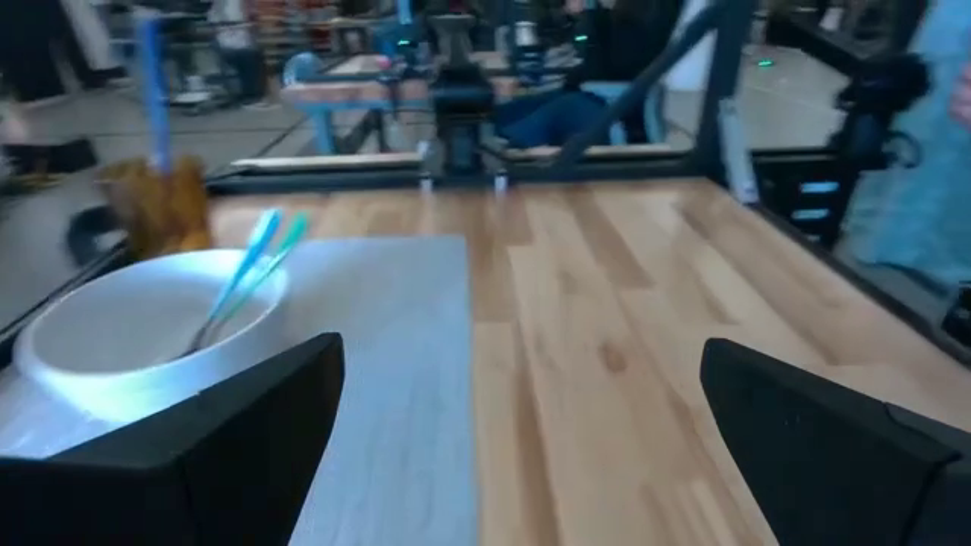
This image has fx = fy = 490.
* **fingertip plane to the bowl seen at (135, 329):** 25.7 cm
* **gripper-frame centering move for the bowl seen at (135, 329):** Left: 29.6 cm, down: 11.8 cm
